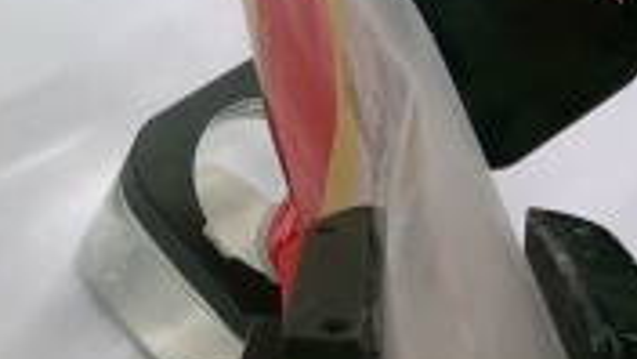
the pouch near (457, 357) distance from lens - 8.1 cm.
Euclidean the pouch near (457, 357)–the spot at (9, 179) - 22.4 cm.
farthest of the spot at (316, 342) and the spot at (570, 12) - The spot at (570, 12).
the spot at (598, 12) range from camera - 19.9 cm.
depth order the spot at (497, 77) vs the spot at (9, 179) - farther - The spot at (9, 179).
